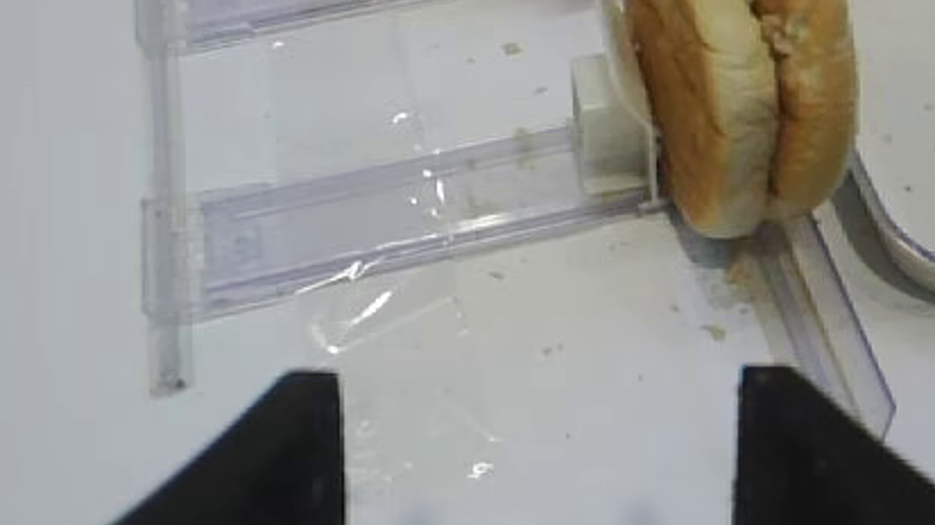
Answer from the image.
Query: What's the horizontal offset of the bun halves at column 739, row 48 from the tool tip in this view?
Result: About 47 mm to the right, I think.
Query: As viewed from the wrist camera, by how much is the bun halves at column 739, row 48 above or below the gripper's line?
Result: Offset is 9 mm up.
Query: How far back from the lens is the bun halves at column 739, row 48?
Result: I'd say 250 mm.
